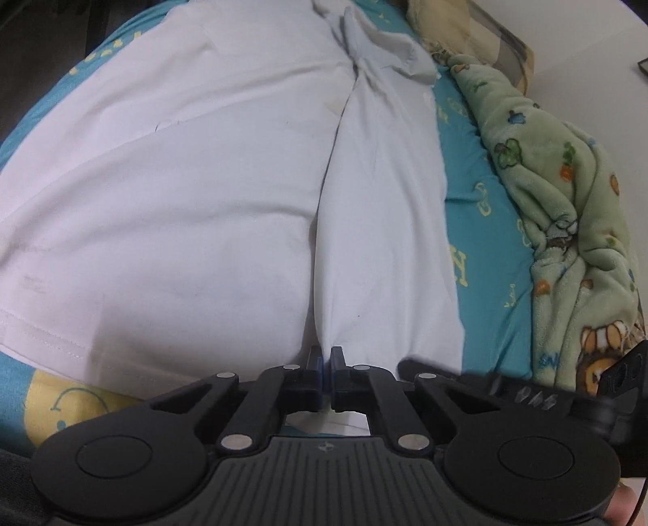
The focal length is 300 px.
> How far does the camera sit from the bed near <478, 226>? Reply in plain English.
It's about 41.8 centimetres away.
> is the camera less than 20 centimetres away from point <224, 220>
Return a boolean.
true
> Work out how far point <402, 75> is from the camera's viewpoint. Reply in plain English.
39.3 centimetres, roughly.
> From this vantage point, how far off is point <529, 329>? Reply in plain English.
Looks like 44.7 centimetres.
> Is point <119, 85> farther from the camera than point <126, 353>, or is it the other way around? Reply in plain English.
It's point <119, 85>.
